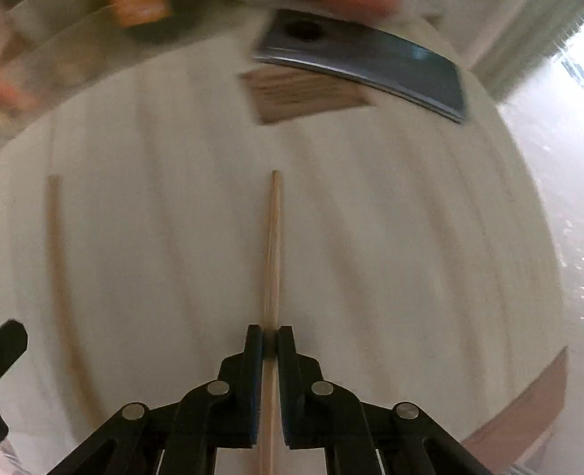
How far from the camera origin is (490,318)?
138 millimetres

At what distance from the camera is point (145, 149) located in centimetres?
14.4

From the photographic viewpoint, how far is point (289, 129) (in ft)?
0.504

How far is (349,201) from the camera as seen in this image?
0.480ft

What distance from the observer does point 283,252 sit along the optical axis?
137mm

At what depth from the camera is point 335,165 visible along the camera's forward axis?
0.150 m

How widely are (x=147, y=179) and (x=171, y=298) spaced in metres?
0.069

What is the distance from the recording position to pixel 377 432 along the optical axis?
0.060 meters

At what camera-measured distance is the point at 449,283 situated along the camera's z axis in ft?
0.462

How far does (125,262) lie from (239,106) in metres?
0.114

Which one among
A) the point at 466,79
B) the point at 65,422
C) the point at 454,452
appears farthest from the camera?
the point at 466,79

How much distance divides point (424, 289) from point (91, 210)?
19.9 centimetres

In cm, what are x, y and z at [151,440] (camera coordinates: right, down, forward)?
(-3.9, 5.6, 5.4)

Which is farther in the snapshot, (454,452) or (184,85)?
(184,85)

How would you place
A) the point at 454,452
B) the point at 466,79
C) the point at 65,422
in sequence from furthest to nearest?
the point at 466,79 → the point at 65,422 → the point at 454,452

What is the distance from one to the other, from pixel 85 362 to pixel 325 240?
156 millimetres

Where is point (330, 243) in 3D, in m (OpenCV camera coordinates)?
(0.020, 0.003, 0.140)

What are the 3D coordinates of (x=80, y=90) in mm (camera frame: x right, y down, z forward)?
(-166, -126, 152)

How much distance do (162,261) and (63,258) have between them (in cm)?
7.2

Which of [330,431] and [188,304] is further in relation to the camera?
[188,304]

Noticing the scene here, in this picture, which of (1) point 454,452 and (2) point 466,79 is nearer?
(1) point 454,452

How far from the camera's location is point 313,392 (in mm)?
72

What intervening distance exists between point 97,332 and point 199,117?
5.56 inches
